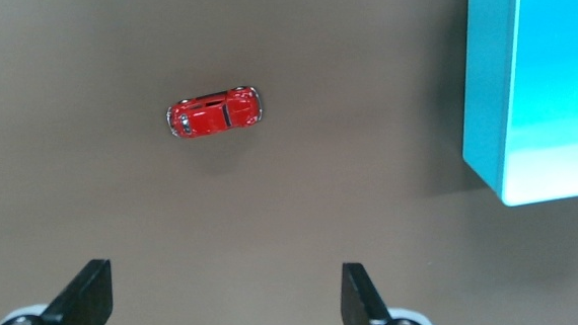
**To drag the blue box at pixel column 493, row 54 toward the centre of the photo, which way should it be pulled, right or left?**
Left

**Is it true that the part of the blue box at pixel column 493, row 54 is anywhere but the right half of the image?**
No

